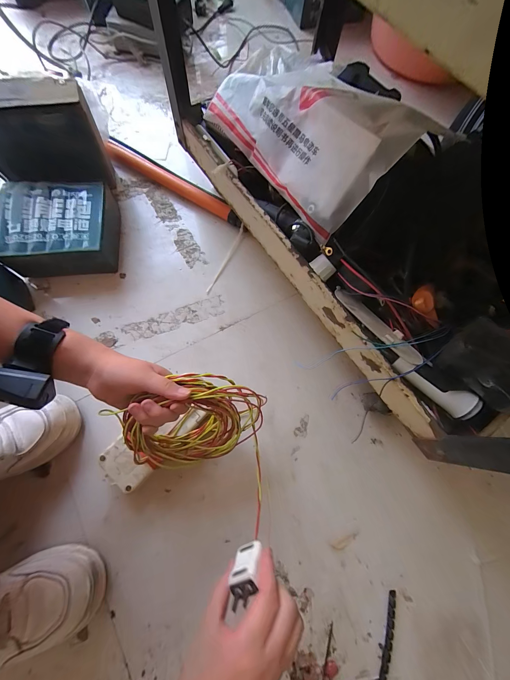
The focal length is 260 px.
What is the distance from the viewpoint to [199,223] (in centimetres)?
57.6

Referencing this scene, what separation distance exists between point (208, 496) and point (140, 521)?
0.355 ft

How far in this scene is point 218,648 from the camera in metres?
0.229

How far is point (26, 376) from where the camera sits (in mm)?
277

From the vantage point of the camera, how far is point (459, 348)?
29.4 cm

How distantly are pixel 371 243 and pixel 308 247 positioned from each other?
3.19 inches

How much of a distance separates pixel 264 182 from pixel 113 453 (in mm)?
489

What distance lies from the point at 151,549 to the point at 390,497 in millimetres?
381

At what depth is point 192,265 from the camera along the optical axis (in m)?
0.543

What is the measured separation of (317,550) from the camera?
0.401 m

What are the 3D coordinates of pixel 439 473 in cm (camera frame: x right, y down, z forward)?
(30.9, 22.4, 44.3)

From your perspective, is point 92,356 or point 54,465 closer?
point 92,356

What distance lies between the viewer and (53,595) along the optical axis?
32.4 centimetres

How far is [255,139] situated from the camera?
15.95 inches

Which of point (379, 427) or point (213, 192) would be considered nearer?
point (379, 427)

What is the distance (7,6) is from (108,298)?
995 mm

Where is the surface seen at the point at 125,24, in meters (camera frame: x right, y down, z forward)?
(-0.311, -0.760, 0.636)

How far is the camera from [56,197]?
0.473m

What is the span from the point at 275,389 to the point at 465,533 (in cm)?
36.9

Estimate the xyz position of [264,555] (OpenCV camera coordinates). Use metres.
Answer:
(0.010, 0.228, 0.280)

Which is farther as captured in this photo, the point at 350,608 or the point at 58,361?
the point at 350,608

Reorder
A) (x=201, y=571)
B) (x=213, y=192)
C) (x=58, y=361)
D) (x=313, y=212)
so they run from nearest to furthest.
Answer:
(x=58, y=361) → (x=313, y=212) → (x=201, y=571) → (x=213, y=192)

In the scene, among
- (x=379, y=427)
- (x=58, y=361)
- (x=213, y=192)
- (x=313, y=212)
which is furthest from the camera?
(x=213, y=192)
